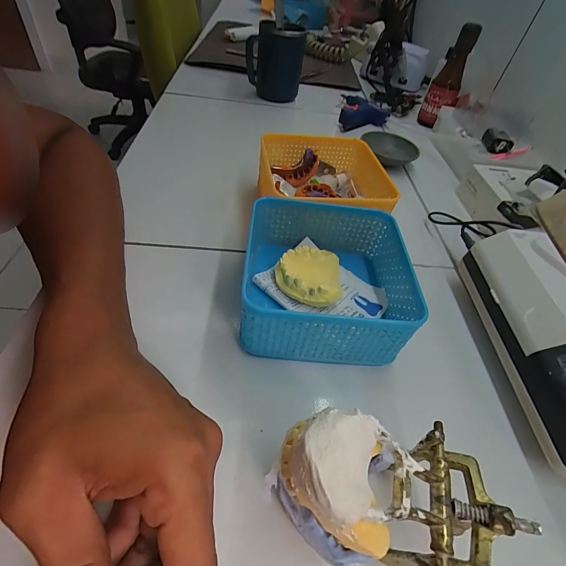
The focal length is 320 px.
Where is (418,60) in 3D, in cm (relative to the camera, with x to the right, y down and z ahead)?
(30.6, -50.3, 72.2)

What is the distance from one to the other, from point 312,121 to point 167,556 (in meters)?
0.719

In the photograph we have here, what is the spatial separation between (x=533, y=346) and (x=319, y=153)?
0.306 metres

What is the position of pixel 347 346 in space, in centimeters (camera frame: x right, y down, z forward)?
(4.8, 4.8, 24.1)

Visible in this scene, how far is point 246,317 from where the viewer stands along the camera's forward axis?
0.227 meters

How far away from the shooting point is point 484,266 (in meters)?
0.293

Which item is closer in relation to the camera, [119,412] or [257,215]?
[119,412]

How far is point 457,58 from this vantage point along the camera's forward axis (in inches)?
21.96

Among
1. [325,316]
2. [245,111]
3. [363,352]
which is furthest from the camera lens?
[245,111]

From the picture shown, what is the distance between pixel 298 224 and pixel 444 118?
42.3 cm

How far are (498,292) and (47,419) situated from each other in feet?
1.053

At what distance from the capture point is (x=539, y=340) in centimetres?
23.3

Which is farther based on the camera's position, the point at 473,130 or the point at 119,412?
the point at 473,130

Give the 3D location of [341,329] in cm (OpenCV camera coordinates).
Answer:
(4.1, 3.3, 22.5)

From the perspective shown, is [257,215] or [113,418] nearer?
[113,418]

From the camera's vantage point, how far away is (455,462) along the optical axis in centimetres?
17.2

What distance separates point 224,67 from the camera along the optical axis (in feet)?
1.976

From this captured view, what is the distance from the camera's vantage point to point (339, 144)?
1.316 feet

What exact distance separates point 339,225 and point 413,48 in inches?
25.68

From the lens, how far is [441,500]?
0.156m

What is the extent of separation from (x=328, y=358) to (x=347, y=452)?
0.358 feet

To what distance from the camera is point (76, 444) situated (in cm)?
13.6

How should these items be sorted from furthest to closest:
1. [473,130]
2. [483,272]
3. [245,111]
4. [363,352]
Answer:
[245,111]
[473,130]
[483,272]
[363,352]
